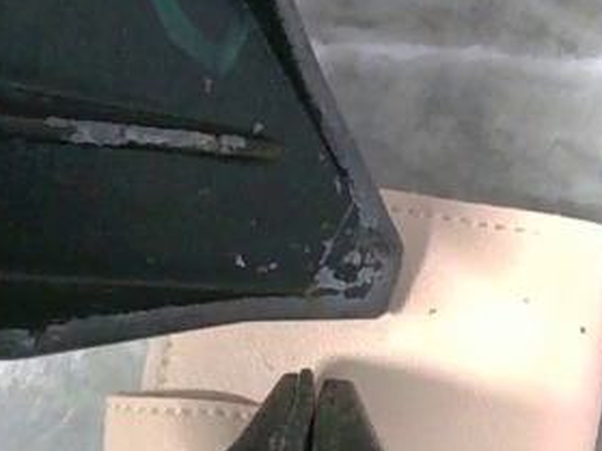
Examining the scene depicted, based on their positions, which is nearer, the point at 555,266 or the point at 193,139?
the point at 193,139

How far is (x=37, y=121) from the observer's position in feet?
0.321

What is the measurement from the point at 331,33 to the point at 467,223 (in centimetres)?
4.8

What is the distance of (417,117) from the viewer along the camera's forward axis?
0.545 ft

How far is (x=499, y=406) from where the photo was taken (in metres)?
0.142

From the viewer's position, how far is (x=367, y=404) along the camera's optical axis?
0.494ft

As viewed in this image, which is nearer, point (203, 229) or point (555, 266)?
point (203, 229)

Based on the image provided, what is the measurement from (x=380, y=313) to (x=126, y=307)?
1.87 inches

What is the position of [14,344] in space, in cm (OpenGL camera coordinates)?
(-2.9, -1.2, -9.7)

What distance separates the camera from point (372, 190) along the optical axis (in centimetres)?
13.3

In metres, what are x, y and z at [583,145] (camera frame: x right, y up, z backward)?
(0.048, 0.013, -0.158)

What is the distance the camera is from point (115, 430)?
16.1 cm

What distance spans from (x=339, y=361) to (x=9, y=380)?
69 millimetres

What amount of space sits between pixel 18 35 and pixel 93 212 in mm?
21

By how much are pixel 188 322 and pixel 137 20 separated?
0.038 meters

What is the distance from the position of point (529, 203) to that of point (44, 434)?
0.099 meters

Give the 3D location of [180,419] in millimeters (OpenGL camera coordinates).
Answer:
(-20, -33, -157)

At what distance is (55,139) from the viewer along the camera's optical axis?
0.100 m

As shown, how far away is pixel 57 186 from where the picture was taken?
102mm

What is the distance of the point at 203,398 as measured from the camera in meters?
0.157
